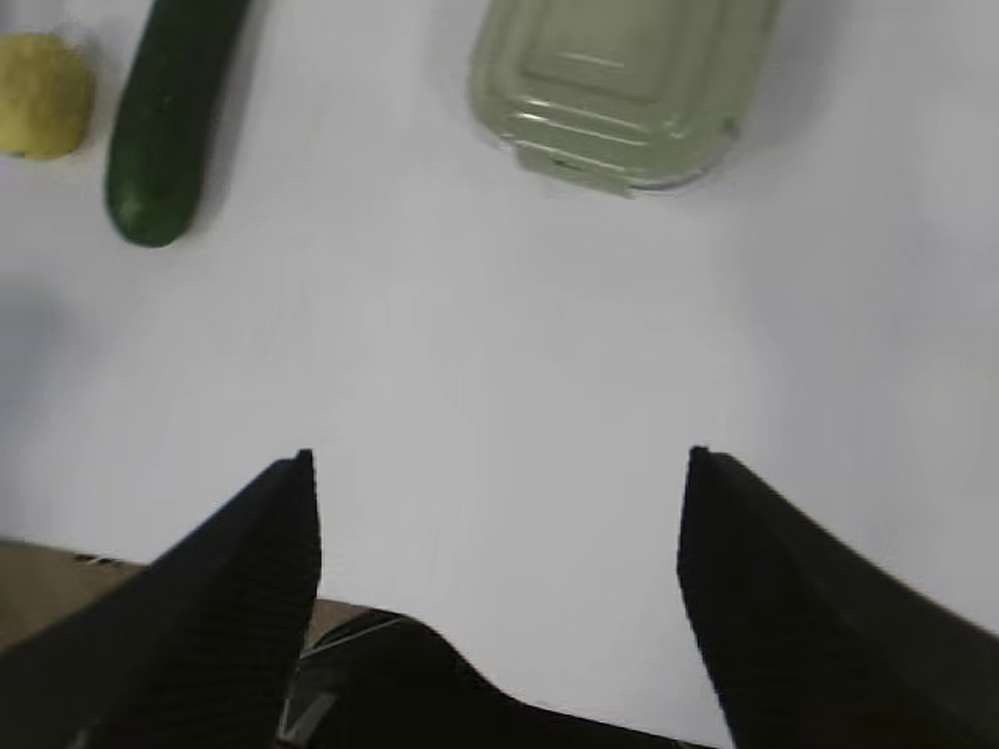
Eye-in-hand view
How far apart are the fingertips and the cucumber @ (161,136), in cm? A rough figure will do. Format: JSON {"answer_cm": 33}
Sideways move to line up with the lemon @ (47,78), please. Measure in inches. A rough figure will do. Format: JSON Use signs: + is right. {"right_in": -9}
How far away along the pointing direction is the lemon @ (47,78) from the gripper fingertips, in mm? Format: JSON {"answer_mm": 332}
